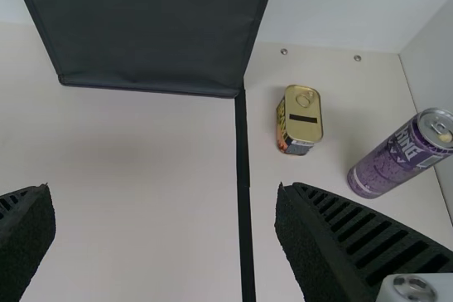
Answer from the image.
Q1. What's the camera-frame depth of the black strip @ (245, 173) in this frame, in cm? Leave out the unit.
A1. 48.5

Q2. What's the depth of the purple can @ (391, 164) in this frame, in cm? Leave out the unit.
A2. 40.4

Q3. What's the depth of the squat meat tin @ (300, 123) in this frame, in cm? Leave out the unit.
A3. 47.6

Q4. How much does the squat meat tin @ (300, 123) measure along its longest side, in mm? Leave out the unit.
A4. 108

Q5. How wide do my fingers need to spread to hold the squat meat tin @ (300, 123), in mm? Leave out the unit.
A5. 65

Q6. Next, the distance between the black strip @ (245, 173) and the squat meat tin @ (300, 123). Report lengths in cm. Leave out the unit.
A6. 10.8

